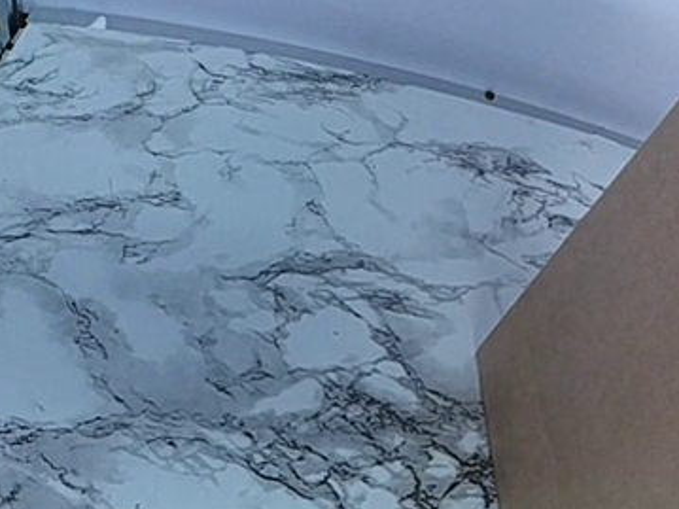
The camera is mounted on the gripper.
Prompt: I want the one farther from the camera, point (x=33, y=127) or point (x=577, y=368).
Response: Point (x=33, y=127)

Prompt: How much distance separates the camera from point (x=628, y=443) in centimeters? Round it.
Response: 22 cm

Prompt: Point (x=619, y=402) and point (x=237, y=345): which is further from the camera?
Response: Point (x=237, y=345)

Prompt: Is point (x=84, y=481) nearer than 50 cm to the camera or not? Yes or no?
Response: Yes

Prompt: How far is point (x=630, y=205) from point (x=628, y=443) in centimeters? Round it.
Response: 9 cm

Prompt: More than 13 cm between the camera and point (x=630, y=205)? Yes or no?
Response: Yes

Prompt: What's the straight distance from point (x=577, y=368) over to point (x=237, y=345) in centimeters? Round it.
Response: 18 cm

